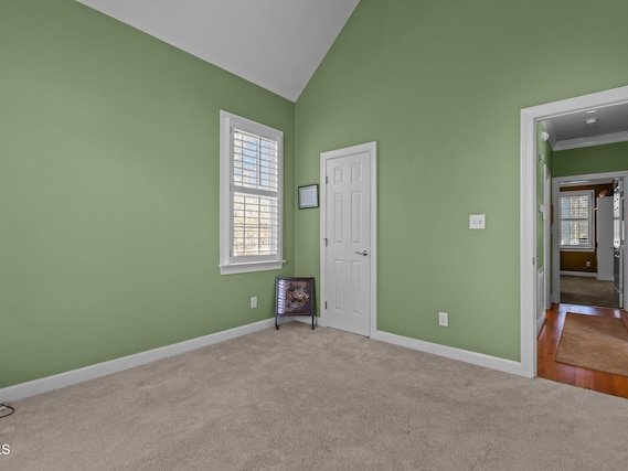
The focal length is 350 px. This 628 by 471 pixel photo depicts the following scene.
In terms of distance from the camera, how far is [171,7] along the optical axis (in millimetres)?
2963

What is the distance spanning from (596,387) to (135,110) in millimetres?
4214

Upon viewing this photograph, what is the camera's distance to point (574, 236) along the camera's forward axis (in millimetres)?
9071

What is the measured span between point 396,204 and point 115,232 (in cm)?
253

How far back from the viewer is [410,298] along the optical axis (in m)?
3.36

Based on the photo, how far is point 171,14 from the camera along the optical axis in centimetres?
301

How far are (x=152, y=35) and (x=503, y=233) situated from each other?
343 centimetres

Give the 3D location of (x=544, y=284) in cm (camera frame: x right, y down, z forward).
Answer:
(314, 66, 457)

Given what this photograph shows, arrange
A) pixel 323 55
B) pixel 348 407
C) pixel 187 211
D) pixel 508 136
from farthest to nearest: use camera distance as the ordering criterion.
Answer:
pixel 323 55, pixel 187 211, pixel 508 136, pixel 348 407

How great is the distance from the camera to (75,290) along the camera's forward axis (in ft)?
8.75

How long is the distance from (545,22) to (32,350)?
4.41m

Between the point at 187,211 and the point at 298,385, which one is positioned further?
the point at 187,211

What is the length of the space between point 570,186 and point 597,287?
3.13 m

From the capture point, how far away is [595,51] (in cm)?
235

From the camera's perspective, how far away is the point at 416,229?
331 centimetres

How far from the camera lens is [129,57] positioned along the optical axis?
2931 mm

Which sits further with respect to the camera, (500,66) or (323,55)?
(323,55)

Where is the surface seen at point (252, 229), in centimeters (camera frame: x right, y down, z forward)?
(-68, -6, 389)

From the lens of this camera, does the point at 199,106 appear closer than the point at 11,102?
No

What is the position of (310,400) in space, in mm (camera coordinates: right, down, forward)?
(-18, 1109, 2314)

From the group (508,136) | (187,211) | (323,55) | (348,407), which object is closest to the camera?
(348,407)

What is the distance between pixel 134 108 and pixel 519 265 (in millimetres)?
3415

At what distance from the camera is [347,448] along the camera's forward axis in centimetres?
180
